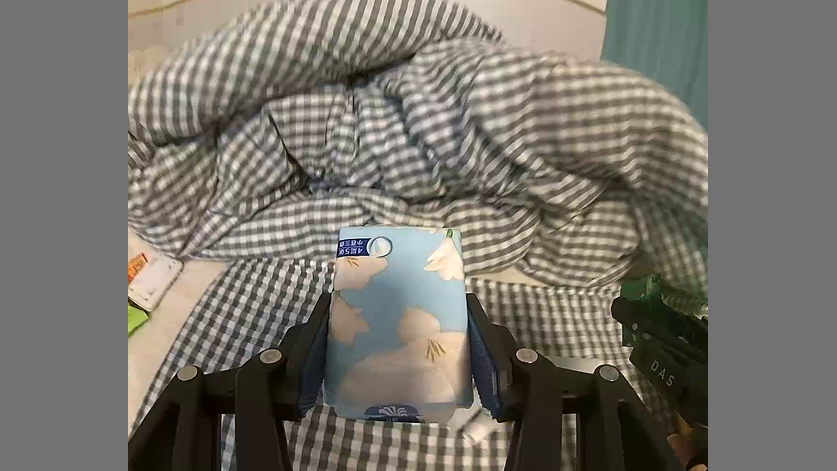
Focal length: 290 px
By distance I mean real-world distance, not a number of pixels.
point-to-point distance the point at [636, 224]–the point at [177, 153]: 63.1 cm
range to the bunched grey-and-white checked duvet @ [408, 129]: 34.8 cm
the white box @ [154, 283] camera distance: 31.0 cm
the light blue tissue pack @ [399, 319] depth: 10.1 cm
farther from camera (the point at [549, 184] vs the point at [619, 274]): The point at [619, 274]
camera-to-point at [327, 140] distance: 36.8 cm
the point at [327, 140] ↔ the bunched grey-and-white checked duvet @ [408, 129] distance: 11.2 cm
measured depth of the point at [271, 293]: 35.7 cm
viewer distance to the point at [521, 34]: 90.7 cm
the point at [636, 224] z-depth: 34.7 cm
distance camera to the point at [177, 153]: 26.0 cm
